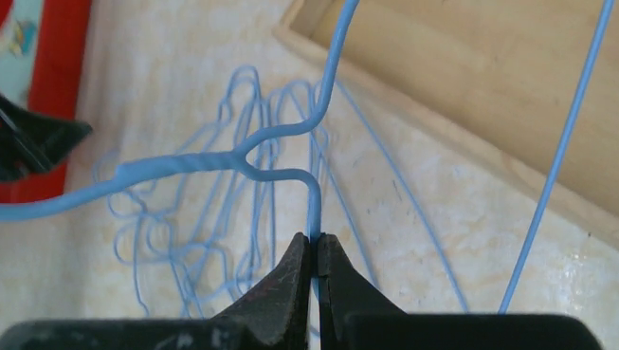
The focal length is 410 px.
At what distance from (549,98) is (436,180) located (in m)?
0.13

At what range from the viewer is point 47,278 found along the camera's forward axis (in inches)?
24.51

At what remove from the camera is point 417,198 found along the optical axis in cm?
43.1

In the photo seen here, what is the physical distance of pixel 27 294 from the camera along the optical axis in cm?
63.6

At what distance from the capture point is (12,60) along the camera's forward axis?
67.3 centimetres

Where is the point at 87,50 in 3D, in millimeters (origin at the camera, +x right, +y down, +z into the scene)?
(-341, -191, 648)

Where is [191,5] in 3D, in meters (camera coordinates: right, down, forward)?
(-0.162, -0.235, 0.579)

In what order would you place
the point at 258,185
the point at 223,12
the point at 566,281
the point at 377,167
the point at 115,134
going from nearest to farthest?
the point at 566,281, the point at 377,167, the point at 258,185, the point at 223,12, the point at 115,134

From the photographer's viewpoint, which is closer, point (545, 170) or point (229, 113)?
point (545, 170)

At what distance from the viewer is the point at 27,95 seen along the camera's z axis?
0.60m

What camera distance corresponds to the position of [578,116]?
375mm

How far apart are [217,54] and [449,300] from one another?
41.6cm

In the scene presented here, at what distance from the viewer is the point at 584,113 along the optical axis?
1.226 ft

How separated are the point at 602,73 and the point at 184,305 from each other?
0.53m

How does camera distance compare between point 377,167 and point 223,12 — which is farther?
point 223,12

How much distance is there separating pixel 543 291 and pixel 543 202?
0.300 feet

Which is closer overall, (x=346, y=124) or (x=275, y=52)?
(x=346, y=124)

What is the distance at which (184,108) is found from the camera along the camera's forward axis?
0.56 meters

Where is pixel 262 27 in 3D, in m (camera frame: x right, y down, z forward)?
(-0.060, -0.188, 0.531)

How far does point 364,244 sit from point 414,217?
0.06m

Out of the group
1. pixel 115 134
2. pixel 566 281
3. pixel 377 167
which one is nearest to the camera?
pixel 566 281

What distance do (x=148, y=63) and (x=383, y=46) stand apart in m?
0.34

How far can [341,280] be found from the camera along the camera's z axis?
3.80 inches
